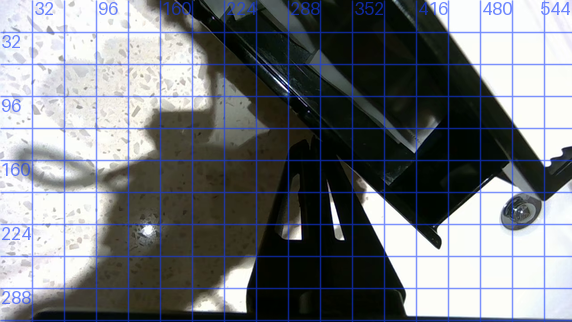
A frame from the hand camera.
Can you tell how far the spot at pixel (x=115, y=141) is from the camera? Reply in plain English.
14.7 centimetres or so.
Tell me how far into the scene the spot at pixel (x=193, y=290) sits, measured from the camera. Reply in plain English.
Roughly 18.4 centimetres from the viewpoint.
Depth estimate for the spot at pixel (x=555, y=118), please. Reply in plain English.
About 10.1 centimetres from the camera.
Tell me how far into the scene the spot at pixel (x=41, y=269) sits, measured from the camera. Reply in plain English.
It's 16.5 centimetres away.
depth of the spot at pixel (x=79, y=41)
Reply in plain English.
Depth: 13.1 centimetres.
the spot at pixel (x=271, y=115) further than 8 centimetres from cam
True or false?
true
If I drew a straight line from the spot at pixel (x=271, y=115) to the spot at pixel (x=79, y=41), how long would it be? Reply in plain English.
Estimated: 9.3 centimetres.
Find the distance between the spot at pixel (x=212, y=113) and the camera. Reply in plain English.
That's 15.0 centimetres.
